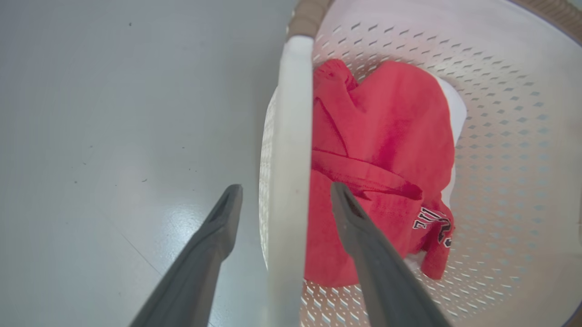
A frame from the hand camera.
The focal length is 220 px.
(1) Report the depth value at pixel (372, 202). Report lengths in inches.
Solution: approximately 5.9 inches
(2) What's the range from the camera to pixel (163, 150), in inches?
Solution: approximately 7.9 inches
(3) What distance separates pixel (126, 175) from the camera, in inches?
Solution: approximately 7.6 inches
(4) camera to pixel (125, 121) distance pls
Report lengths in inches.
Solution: approximately 7.6 inches
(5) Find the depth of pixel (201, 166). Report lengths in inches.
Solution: approximately 8.3 inches
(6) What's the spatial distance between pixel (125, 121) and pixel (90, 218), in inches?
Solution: approximately 3.6 inches
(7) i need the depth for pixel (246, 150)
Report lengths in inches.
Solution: approximately 8.6 inches
